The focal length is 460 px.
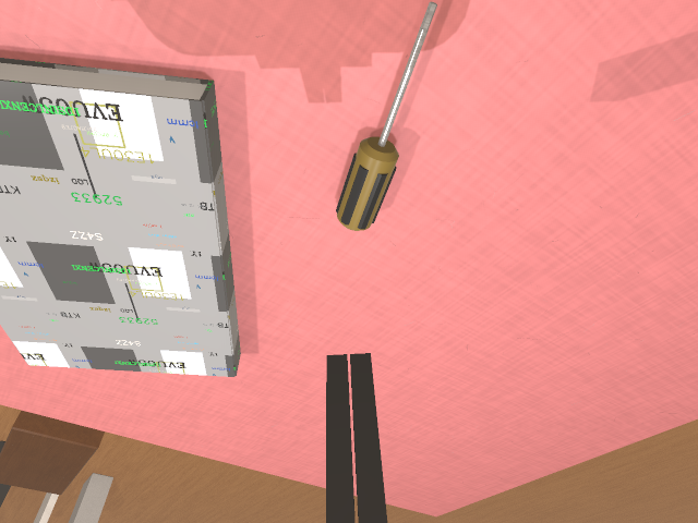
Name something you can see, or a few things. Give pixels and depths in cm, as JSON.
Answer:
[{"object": "book", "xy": [113, 221], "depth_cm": 24.8}, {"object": "screwdriver", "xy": [376, 156], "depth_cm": 22.2}]

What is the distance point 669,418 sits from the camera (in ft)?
1.486

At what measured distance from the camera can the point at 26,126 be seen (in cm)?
20.9

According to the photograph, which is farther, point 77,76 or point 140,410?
point 140,410

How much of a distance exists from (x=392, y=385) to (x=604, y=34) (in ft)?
0.998

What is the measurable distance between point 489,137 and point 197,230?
163 mm

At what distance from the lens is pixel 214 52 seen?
207 millimetres

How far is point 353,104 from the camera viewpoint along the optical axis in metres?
0.224

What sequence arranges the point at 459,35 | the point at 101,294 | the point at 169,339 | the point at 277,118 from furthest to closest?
1. the point at 169,339
2. the point at 101,294
3. the point at 277,118
4. the point at 459,35

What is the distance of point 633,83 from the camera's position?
21.7 centimetres

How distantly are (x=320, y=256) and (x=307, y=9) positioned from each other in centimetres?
14.6

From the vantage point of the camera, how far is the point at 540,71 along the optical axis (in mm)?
213

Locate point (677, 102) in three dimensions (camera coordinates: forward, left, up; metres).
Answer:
(0.223, -0.160, 0.077)

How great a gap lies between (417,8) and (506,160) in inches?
3.67

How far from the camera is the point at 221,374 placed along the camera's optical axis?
355 mm

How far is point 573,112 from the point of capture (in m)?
0.227

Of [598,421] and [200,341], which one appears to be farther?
[598,421]

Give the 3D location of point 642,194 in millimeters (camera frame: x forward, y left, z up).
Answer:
(262, -168, 38)
